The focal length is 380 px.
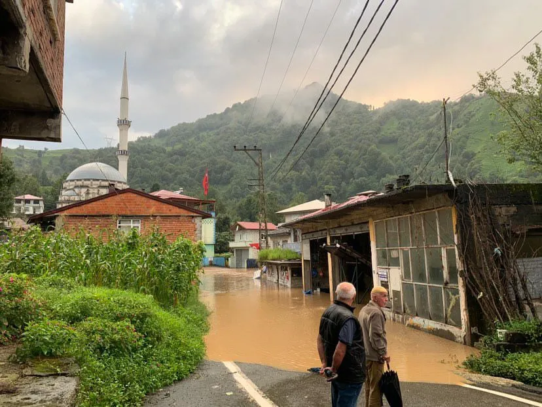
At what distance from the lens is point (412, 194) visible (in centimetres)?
1062

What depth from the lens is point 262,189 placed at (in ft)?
125

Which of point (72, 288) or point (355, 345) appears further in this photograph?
point (72, 288)

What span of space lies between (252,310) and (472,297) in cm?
1061

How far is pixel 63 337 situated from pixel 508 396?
6162mm

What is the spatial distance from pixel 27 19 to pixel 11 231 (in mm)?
8344

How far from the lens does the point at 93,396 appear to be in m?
4.18

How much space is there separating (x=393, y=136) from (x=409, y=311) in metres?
70.8

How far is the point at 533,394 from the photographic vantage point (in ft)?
18.6

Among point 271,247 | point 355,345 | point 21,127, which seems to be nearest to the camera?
point 355,345

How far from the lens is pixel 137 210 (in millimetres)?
21406

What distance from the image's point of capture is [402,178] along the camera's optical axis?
1177 cm

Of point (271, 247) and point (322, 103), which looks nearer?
point (322, 103)

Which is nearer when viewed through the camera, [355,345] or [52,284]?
[355,345]

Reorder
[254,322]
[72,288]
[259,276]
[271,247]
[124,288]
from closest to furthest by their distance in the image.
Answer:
[72,288]
[124,288]
[254,322]
[259,276]
[271,247]

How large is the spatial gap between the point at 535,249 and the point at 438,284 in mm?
2559

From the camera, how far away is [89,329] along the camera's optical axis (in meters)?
5.39

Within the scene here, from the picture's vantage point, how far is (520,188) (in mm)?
9914

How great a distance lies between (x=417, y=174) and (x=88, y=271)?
8.74 meters

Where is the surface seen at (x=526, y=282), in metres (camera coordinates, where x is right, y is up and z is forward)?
(6.21, -1.92, 9.34)

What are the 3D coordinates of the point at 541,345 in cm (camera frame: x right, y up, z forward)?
(505, -265, 718)

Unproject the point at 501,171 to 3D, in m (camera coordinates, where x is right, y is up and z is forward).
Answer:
(22.78, 3.21, 38.06)

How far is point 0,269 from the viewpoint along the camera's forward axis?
25.2 ft
